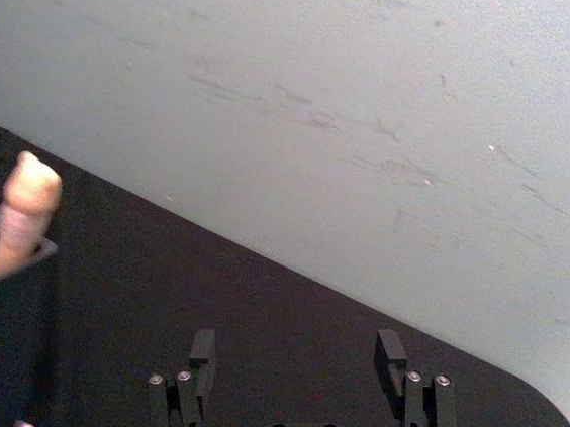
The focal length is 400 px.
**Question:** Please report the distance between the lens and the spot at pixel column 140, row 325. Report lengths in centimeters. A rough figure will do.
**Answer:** 32

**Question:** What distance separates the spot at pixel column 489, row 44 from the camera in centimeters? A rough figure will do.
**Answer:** 34

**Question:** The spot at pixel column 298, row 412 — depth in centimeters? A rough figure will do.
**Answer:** 30

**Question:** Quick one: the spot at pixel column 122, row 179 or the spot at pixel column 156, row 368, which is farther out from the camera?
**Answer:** spot at pixel column 122, row 179

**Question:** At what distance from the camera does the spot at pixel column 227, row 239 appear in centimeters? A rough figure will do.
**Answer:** 46

